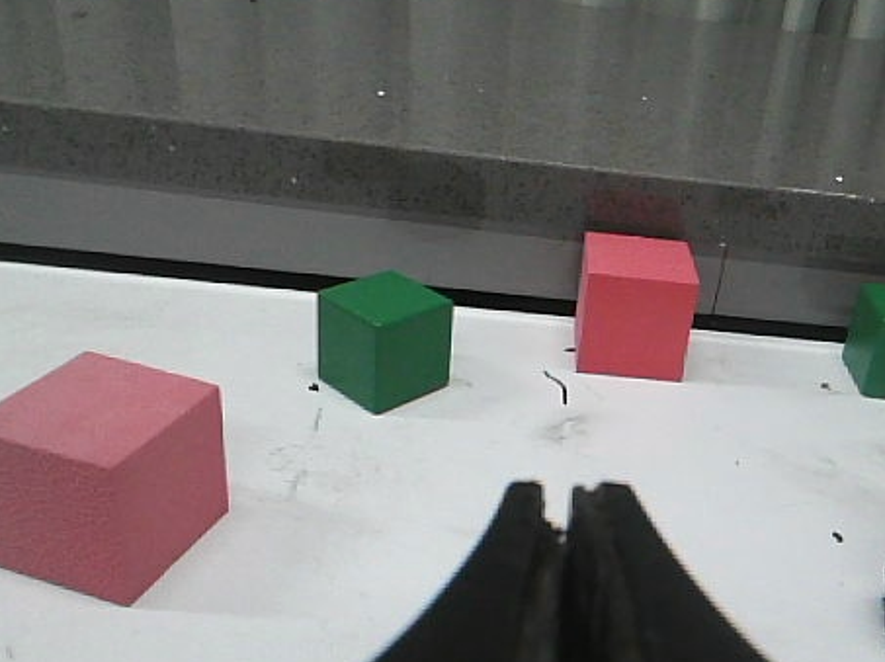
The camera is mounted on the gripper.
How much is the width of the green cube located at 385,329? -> about 63 mm
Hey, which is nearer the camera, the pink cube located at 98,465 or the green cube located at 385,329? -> the pink cube
